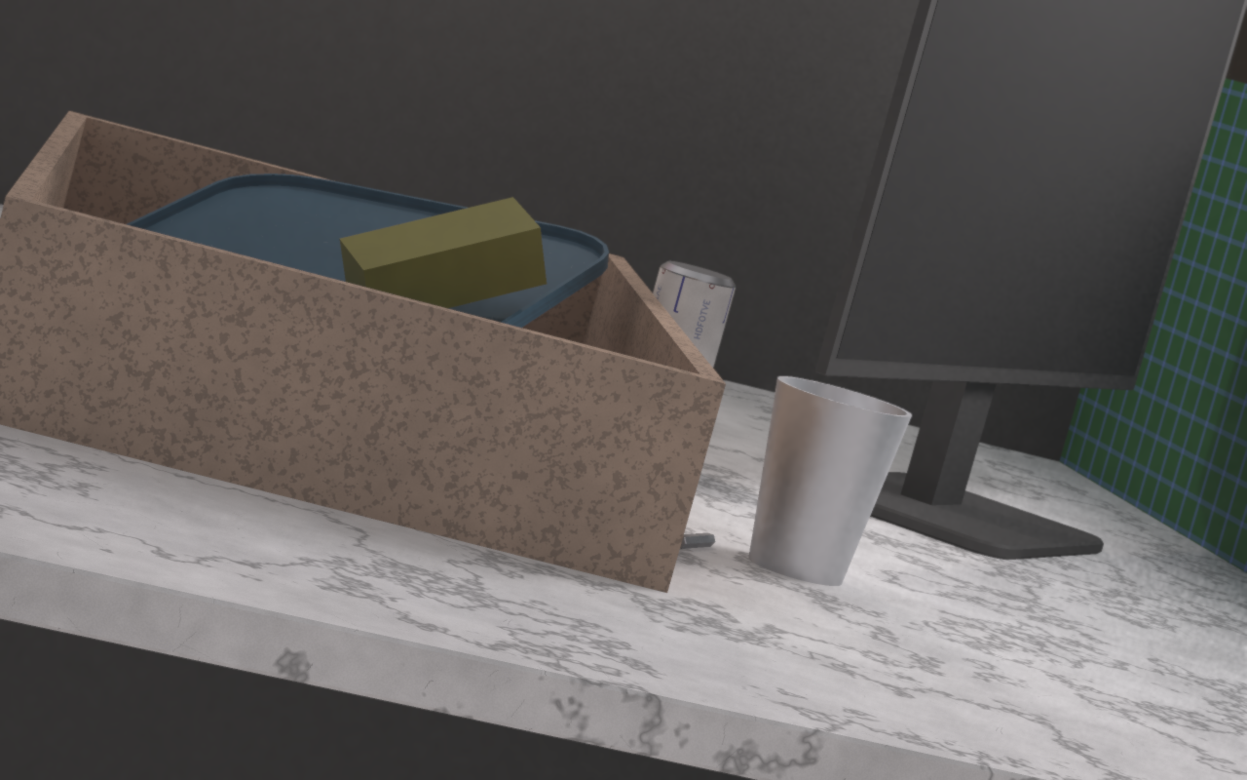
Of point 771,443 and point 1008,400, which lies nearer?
point 771,443

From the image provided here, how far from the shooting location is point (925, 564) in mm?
2372

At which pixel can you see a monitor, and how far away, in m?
[1022, 226], 2.550 m

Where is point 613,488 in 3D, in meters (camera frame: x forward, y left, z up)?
(1.996, 0.006, -0.054)

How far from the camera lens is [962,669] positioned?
2025 mm

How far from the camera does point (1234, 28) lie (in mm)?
2802

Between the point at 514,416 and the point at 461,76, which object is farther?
the point at 461,76

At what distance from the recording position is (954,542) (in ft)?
8.160

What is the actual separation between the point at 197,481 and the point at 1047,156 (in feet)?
2.698

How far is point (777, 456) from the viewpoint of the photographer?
2.173m

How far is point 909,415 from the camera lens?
7.155 ft

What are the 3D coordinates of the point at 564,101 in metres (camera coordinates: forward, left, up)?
(3.010, 0.049, 0.237)

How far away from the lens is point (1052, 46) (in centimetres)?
250.0

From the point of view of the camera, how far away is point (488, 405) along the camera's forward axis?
198.3 centimetres

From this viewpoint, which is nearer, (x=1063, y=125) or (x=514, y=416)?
(x=514, y=416)

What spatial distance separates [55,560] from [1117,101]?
3.894 feet

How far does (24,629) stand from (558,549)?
1.094 meters

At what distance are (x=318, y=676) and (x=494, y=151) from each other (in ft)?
4.446
